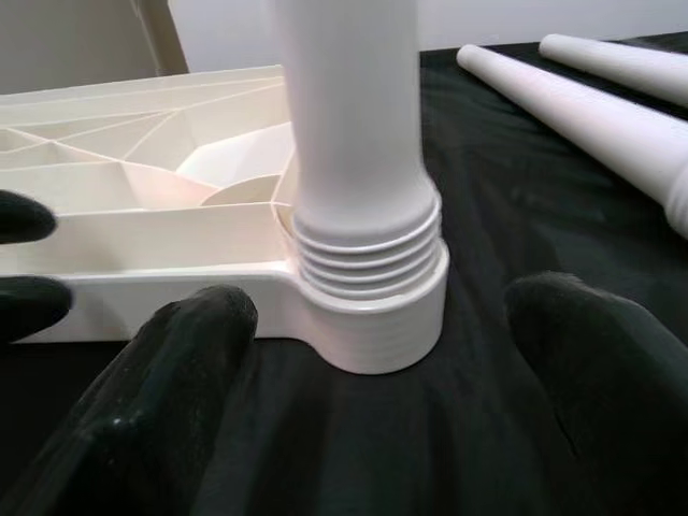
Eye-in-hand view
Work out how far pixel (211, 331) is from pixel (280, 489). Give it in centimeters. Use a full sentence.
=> Pixel (211, 331) and pixel (280, 489) sit about 8.0 cm from each other.
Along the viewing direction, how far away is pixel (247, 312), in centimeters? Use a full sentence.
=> In camera coordinates, pixel (247, 312) has a depth of 9.6 cm.
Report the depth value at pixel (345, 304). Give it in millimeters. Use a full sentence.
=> Pixel (345, 304) is at a depth of 139 mm.
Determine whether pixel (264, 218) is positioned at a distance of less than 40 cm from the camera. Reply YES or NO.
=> YES
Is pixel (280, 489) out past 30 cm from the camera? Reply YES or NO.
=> NO
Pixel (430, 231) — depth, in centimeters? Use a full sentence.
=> Measured from the camera, pixel (430, 231) is 13.7 cm away.
